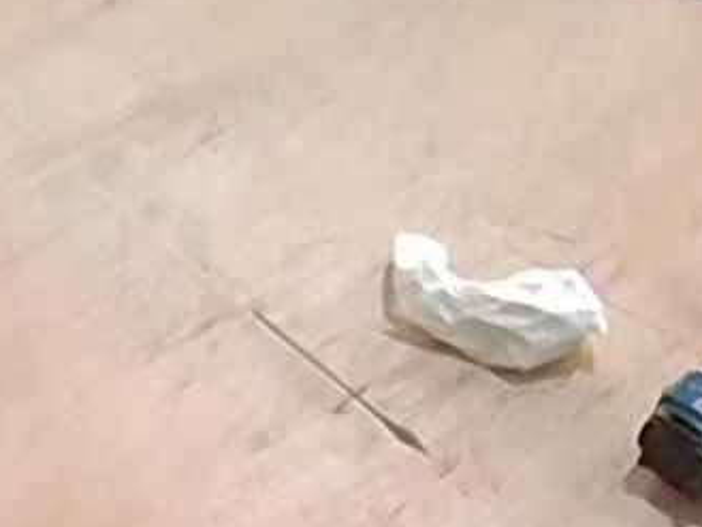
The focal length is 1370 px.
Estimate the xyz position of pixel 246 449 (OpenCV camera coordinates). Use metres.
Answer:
(-0.063, 0.113, 0.841)

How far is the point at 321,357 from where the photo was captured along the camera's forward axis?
903 mm

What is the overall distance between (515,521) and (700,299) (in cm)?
23.4

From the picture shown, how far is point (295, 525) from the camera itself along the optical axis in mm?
797

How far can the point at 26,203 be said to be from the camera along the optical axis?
3.258 ft

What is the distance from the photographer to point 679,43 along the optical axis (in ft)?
3.544

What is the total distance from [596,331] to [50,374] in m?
0.350

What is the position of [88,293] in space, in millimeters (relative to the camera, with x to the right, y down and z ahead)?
(-174, 20, 939)

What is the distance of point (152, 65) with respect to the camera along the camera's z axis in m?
1.107

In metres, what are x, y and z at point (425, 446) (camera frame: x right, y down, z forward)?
(0.046, 0.113, 0.837)

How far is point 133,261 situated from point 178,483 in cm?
19.3

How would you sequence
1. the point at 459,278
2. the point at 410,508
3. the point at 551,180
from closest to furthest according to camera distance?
the point at 410,508 → the point at 459,278 → the point at 551,180

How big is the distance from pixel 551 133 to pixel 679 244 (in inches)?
5.05

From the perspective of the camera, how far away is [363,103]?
1076 mm

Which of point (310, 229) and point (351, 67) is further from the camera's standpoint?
point (351, 67)

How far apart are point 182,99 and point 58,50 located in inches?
4.24

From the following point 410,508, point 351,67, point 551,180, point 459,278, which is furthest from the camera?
point 351,67

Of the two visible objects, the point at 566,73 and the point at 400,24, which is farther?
the point at 400,24

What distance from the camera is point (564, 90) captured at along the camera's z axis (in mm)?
1038

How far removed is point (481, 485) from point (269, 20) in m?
0.488

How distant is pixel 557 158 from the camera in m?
1.008

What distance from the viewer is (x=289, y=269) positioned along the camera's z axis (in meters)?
0.956

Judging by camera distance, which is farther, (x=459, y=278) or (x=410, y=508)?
(x=459, y=278)
